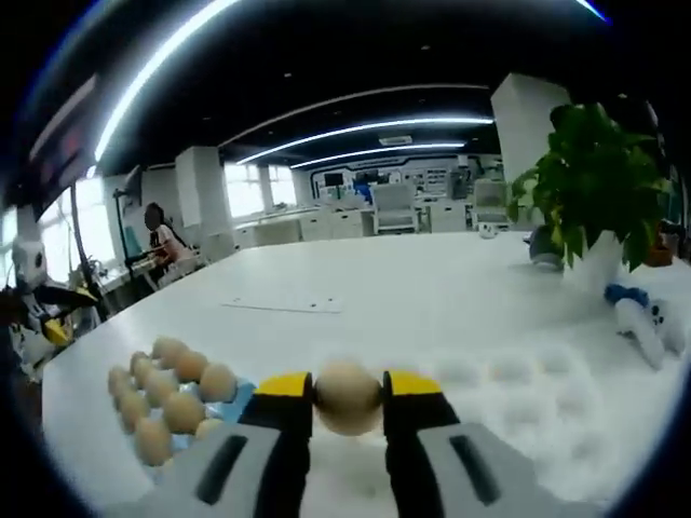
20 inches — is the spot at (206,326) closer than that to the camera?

Yep.

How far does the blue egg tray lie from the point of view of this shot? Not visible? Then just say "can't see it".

Roughly 7 inches from the viewpoint.

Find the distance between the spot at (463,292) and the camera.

I'd say 14 inches.

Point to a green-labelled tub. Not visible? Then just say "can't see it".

can't see it

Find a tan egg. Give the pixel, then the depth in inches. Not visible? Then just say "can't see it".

(348,399), 4 inches

